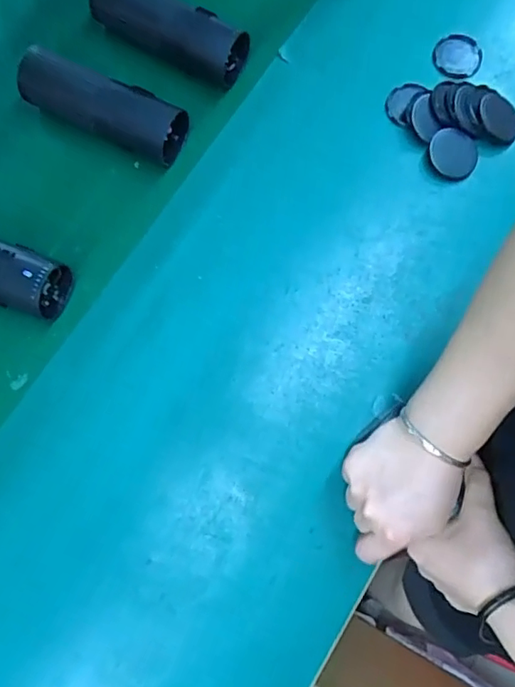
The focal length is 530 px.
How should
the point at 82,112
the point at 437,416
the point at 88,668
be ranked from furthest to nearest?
the point at 82,112
the point at 88,668
the point at 437,416

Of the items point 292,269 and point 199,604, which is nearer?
point 199,604

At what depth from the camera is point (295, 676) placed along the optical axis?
1.421 feet

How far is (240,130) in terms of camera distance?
1.833 feet

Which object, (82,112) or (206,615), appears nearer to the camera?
(206,615)

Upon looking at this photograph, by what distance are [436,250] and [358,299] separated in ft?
0.30

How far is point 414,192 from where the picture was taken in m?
0.53

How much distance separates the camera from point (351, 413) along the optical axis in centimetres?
48.1

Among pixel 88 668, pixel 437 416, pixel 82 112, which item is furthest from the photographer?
pixel 82 112

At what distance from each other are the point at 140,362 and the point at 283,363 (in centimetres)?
13.2

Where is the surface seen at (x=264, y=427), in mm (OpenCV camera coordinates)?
(6, 76, 478)

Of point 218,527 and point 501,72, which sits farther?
point 501,72

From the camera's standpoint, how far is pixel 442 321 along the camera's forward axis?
49.9cm

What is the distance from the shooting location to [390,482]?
39.0cm

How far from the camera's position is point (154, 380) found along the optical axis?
485 mm

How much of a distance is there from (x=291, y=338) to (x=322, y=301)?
4.7cm

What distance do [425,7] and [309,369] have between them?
420 millimetres

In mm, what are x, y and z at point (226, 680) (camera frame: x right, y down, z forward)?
(-25, 276, 435)

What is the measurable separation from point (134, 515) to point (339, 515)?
179 mm

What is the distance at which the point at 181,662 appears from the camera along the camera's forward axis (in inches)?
17.26

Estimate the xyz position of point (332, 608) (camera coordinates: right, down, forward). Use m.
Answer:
(0.063, 0.222, 0.445)

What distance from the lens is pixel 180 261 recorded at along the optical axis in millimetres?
525

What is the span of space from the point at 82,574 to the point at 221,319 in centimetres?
25.3
